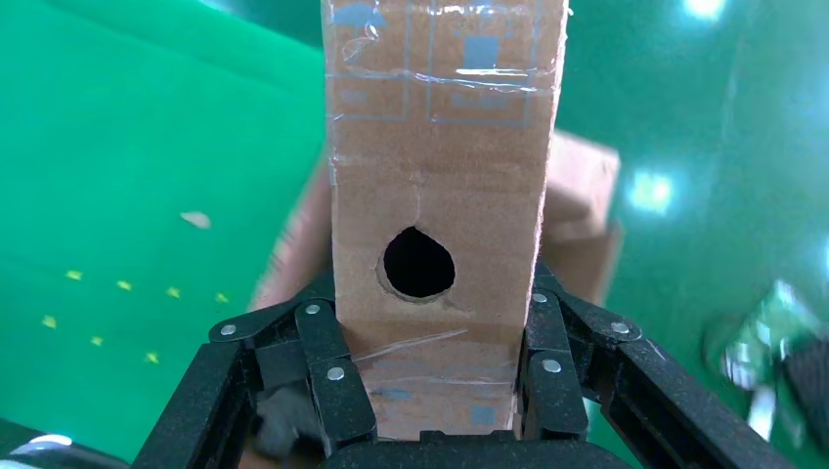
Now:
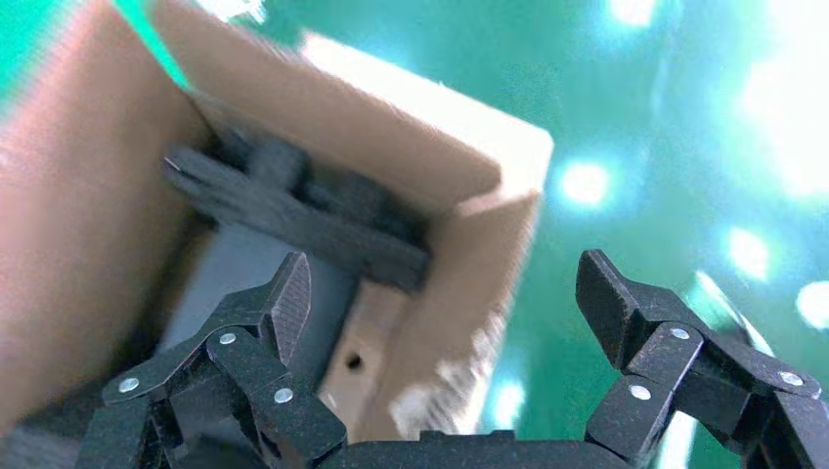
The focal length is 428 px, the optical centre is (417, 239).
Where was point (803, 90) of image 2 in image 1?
out of view
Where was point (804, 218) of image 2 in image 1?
out of view
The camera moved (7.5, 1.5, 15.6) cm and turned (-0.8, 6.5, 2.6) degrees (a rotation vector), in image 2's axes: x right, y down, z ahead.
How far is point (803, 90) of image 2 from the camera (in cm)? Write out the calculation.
Same point in image 1: out of view, so can't triangulate
Estimated depth ≈ 55.0 cm
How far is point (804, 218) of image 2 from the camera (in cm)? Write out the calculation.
Same point in image 1: out of view, so can't triangulate
Estimated depth ≈ 55.0 cm
